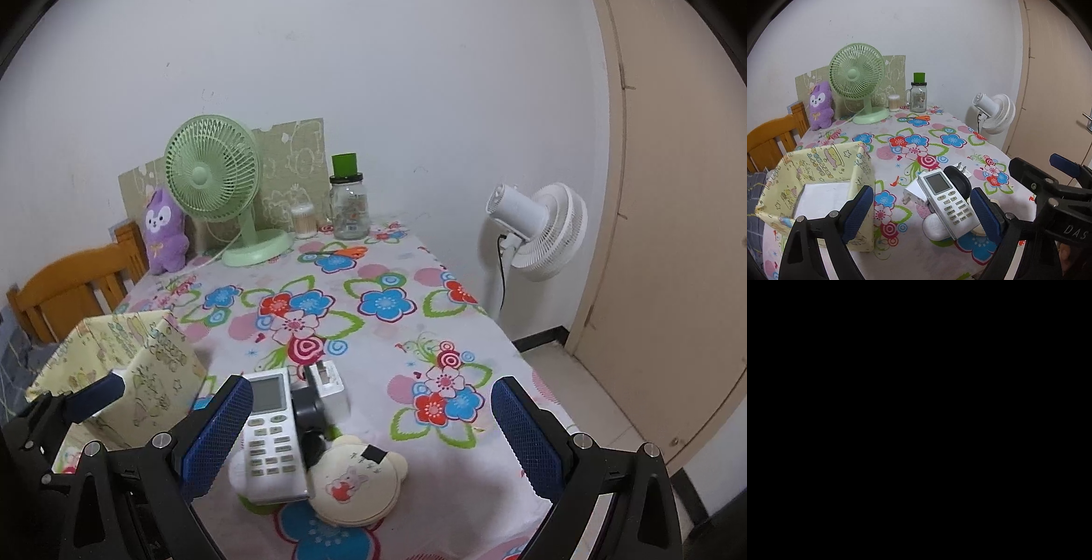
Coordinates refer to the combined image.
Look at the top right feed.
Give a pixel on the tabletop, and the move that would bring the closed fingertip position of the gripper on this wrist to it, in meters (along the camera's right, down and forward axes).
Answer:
(962, 131), offset (0.149, -0.103, 0.322)

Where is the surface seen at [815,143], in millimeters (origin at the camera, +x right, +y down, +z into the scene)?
(-386, -27, 376)

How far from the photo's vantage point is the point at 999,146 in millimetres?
1237

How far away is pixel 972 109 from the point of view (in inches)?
34.07

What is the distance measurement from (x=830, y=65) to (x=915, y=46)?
0.42 m

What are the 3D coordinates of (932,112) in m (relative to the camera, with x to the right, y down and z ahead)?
(0.053, -0.177, 0.600)

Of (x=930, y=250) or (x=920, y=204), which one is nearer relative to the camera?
(x=930, y=250)

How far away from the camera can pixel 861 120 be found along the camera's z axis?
1.624ft

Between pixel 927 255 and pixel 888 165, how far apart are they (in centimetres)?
20.9

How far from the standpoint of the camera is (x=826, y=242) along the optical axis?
42mm

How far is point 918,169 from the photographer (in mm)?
292

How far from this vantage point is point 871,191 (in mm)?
106

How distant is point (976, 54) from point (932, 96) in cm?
42.3

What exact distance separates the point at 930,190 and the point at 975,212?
4.13 inches

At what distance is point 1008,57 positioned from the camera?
0.69 meters

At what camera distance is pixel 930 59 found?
58.2 centimetres

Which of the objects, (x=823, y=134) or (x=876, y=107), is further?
(x=876, y=107)

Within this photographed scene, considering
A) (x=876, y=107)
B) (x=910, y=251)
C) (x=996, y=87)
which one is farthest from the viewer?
(x=996, y=87)
